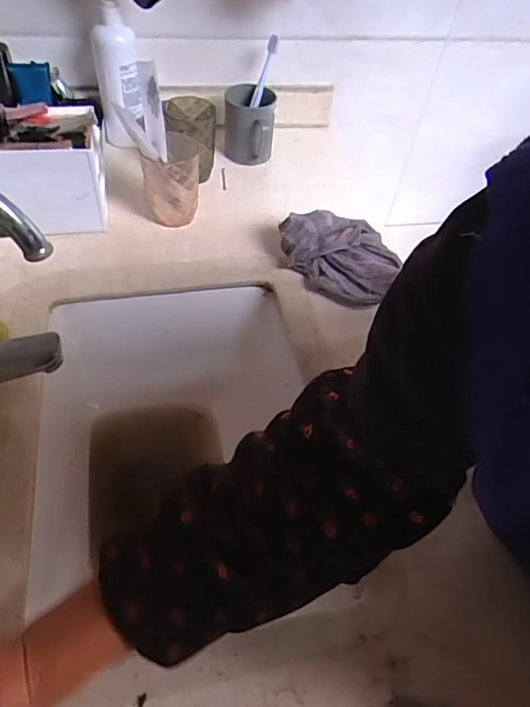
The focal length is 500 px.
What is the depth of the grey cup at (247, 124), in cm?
81.0
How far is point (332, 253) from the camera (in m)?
0.62
